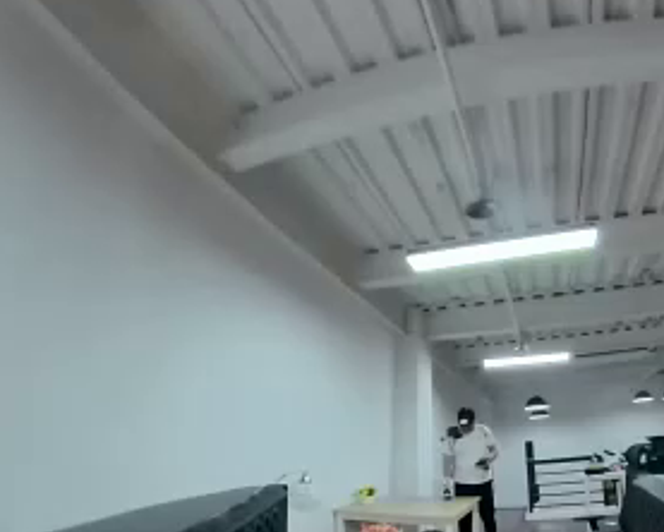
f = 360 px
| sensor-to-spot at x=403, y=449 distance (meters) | 3.73 |
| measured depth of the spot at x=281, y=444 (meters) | 2.35 |
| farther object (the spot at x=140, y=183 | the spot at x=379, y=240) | spot at x=379, y=240 |
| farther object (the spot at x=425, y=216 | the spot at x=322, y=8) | spot at x=425, y=216 |
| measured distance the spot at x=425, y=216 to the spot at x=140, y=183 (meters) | 1.95 |
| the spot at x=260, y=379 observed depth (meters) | 2.32 |
